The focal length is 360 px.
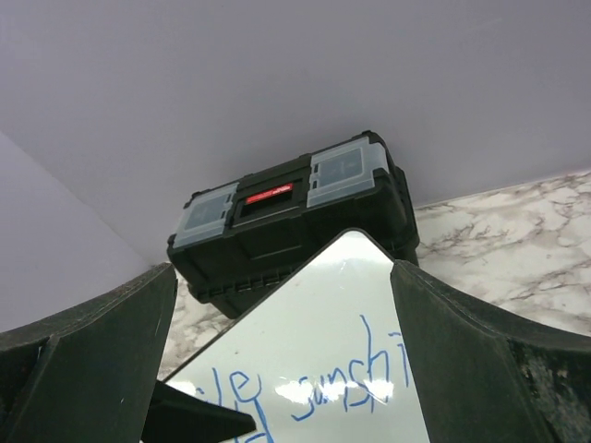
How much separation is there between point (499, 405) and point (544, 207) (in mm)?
655

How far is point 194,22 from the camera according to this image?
1.866 feet

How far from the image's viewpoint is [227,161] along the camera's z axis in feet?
2.450

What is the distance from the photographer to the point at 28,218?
0.780 m

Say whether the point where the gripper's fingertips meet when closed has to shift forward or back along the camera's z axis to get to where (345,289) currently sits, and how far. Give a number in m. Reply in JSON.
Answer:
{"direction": "forward", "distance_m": 0.335}

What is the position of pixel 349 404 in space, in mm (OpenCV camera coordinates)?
(60, 213, 423)

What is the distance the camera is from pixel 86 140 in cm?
77.0

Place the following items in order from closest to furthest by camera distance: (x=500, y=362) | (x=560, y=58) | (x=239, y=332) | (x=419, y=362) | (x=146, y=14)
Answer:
(x=500, y=362), (x=419, y=362), (x=239, y=332), (x=560, y=58), (x=146, y=14)

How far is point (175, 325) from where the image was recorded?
0.802 m

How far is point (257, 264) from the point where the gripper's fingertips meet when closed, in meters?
0.457

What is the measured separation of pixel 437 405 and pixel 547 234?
1.926ft

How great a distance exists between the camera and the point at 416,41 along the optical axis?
53.3 cm

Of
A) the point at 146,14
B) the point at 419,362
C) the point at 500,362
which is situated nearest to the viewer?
the point at 500,362

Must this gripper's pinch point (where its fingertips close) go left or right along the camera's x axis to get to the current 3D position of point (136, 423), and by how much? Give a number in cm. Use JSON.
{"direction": "left", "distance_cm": 4.3}

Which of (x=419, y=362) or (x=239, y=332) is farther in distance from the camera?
(x=239, y=332)

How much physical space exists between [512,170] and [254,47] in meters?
0.500

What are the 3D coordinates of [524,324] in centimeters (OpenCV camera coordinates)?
(5.5, 2.5, 8.8)

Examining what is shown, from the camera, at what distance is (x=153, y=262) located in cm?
104.4

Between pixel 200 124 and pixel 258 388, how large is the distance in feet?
1.598

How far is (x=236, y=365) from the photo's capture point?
456mm

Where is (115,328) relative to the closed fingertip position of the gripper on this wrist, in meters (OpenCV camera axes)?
(-0.042, 0.008, -0.054)

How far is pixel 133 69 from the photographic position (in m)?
0.640

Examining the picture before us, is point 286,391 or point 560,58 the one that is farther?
point 560,58

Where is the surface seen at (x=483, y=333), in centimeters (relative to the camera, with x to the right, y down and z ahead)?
(4.0, 2.4, 7.7)

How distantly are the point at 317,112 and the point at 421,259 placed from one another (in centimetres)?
31.9

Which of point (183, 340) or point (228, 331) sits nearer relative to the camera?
point (228, 331)

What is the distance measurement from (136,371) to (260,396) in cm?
36.9
